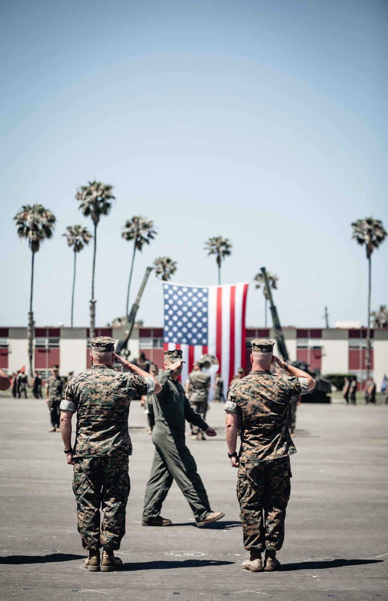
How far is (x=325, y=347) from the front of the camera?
65000 millimetres

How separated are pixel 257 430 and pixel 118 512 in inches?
52.1

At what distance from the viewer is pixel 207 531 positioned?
7605 millimetres

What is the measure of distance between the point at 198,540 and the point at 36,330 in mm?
59697

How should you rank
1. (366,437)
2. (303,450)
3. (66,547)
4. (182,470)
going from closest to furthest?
(66,547) < (182,470) < (303,450) < (366,437)

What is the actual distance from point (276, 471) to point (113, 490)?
135cm

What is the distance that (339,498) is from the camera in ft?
32.5

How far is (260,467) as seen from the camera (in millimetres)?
5688

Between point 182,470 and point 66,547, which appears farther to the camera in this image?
point 182,470

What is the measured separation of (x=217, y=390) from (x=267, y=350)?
3677cm

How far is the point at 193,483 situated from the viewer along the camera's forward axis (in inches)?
305

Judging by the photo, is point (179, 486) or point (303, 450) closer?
point (179, 486)

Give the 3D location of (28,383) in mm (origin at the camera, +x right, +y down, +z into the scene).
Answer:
(-15051, 7534, 62375)

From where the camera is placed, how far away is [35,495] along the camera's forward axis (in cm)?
934

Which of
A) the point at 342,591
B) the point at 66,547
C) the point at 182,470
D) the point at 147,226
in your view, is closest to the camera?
the point at 342,591

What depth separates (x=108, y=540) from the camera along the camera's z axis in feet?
18.0

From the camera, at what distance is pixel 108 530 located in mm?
5496

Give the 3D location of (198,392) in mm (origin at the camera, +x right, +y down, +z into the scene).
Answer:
(124, 2543, 19000)

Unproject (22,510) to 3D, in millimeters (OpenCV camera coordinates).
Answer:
(-2048, 2510, 8180)

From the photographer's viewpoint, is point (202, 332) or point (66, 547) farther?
point (202, 332)

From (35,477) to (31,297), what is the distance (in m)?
52.6

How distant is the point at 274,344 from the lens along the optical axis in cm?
624

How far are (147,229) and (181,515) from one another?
194 ft
